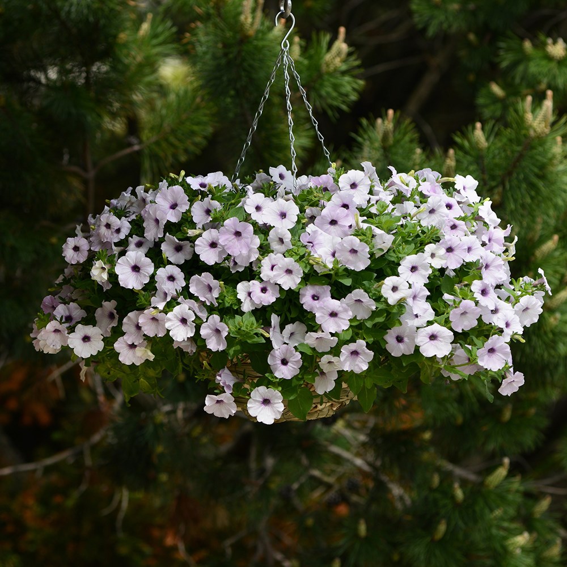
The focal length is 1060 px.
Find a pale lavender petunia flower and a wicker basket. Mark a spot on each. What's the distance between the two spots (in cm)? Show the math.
Pale lavender petunia flower: pixel (265, 405), depth ≈ 132.5 cm
Wicker basket: pixel (287, 414), depth ≈ 141.6 cm
Gap in the image plane ≈ 3.6 cm
Depth gap = 141.6 - 132.5 = 9.1 cm
Distance = √(gap in the image plane² + depth gap²) = √(3.6² + 9.1²) = 9.8 cm
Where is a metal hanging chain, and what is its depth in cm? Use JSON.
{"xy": [270, 81], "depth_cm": 151.8}
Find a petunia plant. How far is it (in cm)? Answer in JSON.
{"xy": [294, 289], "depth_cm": 131.0}
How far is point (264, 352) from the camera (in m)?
1.351
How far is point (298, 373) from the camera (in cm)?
133.5
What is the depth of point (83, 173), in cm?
219.2
